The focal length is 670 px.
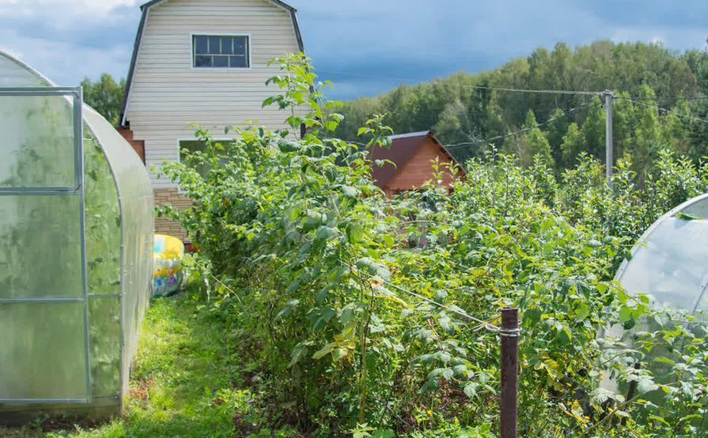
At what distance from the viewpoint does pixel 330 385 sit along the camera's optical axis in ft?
15.7

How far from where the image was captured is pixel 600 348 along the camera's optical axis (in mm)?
4178

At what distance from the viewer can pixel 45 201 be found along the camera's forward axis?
5.97 m

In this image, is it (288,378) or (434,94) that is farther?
(434,94)

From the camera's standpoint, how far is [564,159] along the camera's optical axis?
4593cm

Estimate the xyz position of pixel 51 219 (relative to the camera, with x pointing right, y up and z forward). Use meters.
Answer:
(-2.67, 0.00, 5.97)

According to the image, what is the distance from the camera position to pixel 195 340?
8.40 m

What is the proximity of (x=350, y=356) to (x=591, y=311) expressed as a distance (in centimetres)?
148

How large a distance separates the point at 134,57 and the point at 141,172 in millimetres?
7916

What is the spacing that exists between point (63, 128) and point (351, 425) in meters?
3.70

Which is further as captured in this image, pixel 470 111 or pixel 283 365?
pixel 470 111

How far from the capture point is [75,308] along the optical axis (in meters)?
5.99

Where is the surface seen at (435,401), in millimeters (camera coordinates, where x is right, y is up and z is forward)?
(508, -1144, 4224)

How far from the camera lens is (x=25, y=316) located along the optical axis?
5995mm

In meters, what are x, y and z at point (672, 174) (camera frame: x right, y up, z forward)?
(4.66, 0.66, 9.69)

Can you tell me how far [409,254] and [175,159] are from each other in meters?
13.3

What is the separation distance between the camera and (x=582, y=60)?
50.4 m

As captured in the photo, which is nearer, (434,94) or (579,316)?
(579,316)

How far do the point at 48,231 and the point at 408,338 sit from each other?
356 cm

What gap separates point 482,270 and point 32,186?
13.2ft

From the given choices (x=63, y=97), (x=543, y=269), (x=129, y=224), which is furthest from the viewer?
(x=129, y=224)

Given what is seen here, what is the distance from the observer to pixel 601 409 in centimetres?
378

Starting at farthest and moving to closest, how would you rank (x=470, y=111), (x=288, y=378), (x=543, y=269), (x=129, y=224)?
1. (x=470, y=111)
2. (x=129, y=224)
3. (x=288, y=378)
4. (x=543, y=269)
